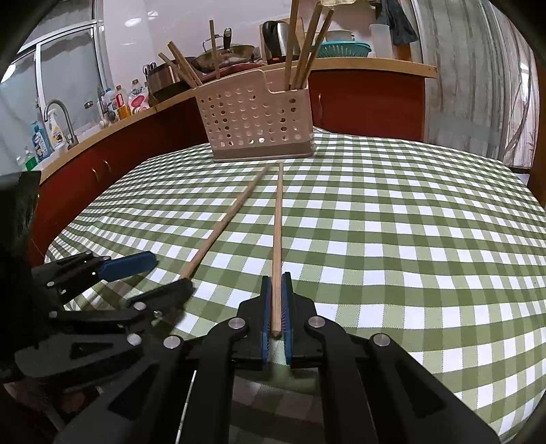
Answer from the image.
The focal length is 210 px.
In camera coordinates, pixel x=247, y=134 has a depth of 12.1 inches.
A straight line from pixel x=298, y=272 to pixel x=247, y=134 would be 9.9 inches long.
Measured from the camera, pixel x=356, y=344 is 2.8 inches away.
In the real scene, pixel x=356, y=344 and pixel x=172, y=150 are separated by 43.5 inches, point to point.
